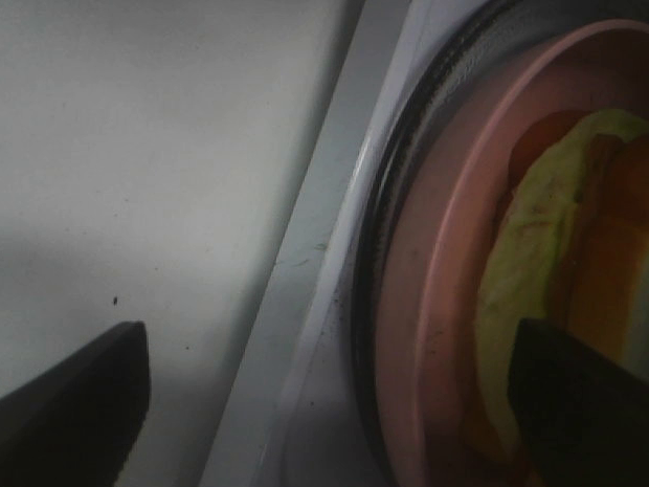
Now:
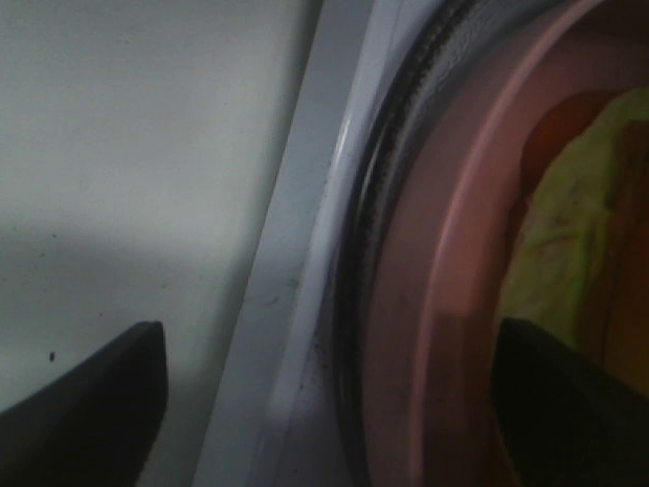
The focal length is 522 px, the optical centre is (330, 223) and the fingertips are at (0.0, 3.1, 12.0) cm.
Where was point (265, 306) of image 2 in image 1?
[296, 266]
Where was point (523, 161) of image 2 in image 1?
[511, 162]
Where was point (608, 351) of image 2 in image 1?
[571, 316]
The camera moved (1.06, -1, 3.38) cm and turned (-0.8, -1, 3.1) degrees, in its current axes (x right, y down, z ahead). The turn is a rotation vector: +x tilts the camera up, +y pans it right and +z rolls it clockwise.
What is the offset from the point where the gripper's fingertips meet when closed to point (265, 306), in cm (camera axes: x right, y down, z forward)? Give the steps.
Match in image 1: (296, 266)
Lens distortion: small
With the camera's turn undone = (296, 266) rotated by (0.8, 1, -3.1) degrees = (307, 260)
Parallax in y = 260 - 306 = -46 px
Pixels from centre = 260 - 223 = 37 px
Depth = (focal length × move down - pixels from centre × move ahead) / parallax = (522 × (-1) - 37 × 3.38) / (-46) = (-522 - 125.06) / (-46) = -647.06 / (-46) = 14.1 cm
Right of the camera = (x - centre x) × depth / focal length = (265 - 330) × 14.1 / 522 = -1.8 cm
Down from the camera = (y - centre y) × depth / focal length = (306 - 223) × 14.1 / 522 = 2.2 cm
Offset = (right, down, depth) - fingertips = (-1.8, 2.2, 14.1) - (0.0, 3.1, 12.0) = (-1.8, -0.9, 2.1) cm
Between the fingers? no
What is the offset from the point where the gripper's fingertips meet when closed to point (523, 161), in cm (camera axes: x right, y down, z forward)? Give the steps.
Match in image 1: (511, 162)
Lens distortion: small
With the camera's turn undone = (511, 162) rotated by (0.8, 1, -3.1) degrees = (518, 144)
Parallax in y = 144 - 161 = -17 px
Pixels from centre = 144 - 223 = -79 px
Depth = (focal length × move down - pixels from centre × move ahead) / parallax = (522 × (-1) - (-79) × 3.38) / (-17) = (-522 - (-267.02)) / (-17) = -254.98 / (-17) = 15.0 cm
Right of the camera = (x - centre x) × depth / focal length = (523 - 330) × 15.0 / 522 = 5.5 cm
Down from the camera = (y - centre y) × depth / focal length = (161 - 223) × 15.0 / 522 = -1.8 cm
Offset = (right, down, depth) - fingertips = (5.5, -1.8, 15.0) - (0.0, 3.1, 12.0) = (5.5, -4.9, 3.0) cm
Between the fingers? no
